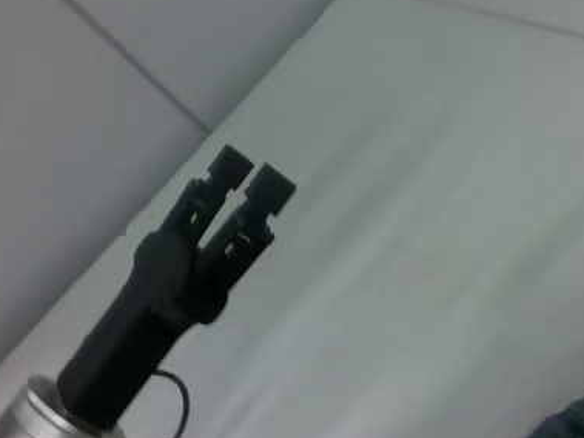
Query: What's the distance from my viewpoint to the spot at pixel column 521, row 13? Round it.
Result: around 26 inches
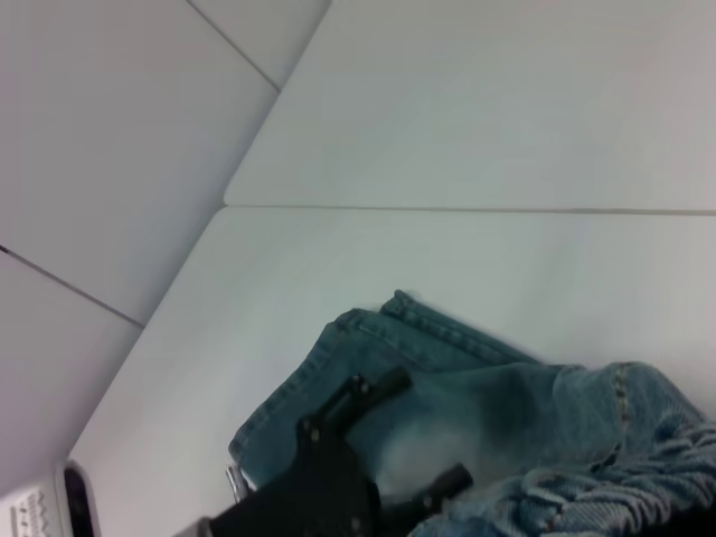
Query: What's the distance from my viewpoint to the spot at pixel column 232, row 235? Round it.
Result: around 33 inches
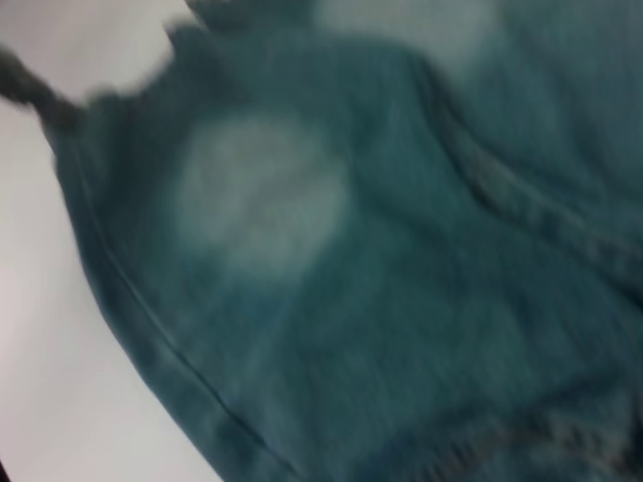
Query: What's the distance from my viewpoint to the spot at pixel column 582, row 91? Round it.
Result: around 15 inches
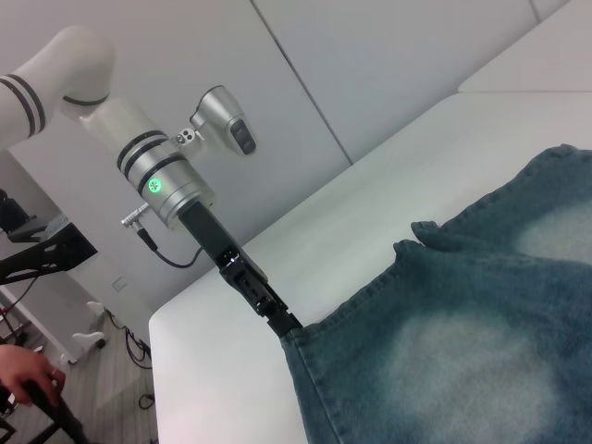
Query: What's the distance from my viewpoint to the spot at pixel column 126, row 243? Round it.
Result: around 32 inches
